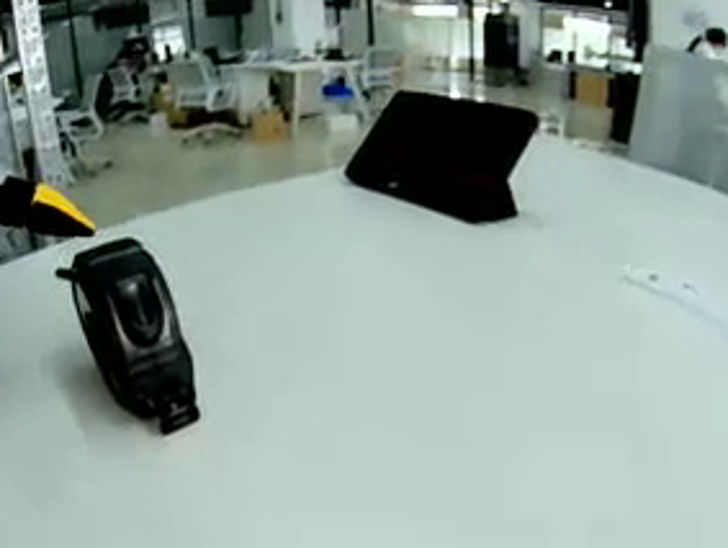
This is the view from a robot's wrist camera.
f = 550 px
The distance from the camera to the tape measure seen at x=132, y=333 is 0.26 m.
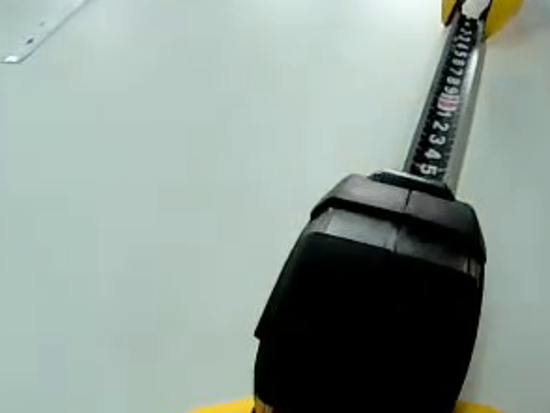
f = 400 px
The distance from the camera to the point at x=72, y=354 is 0.17 m.
